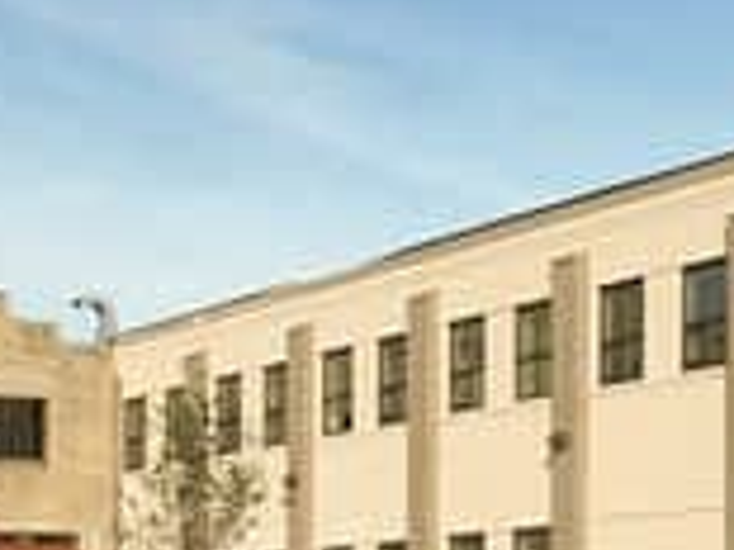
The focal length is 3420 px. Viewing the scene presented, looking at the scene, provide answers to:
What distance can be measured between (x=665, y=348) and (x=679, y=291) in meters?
1.05

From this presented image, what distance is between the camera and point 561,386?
194 feet

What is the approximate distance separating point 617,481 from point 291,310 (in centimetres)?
1562

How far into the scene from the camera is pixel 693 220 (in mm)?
55690

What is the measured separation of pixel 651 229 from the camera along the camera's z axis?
57.0 metres

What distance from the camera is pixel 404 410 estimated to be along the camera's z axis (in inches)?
2607

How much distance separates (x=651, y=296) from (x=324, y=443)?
14593 mm

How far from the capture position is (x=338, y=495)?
69.4 metres

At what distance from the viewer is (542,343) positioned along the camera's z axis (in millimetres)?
60915

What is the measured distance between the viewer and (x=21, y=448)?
76942mm

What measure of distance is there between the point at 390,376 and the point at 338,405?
2867 millimetres

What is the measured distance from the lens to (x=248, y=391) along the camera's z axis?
74077 millimetres

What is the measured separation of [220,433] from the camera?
2668 inches

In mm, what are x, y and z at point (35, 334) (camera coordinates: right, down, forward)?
(-7391, 1328, 77555)

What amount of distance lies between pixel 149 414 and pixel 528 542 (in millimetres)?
19856

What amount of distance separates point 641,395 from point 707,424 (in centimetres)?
236

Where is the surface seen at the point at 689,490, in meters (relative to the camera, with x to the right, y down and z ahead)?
(5.22, 3.50, 55.34)

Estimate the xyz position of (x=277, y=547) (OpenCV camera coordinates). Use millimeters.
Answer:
(-1871, 5721, 72258)
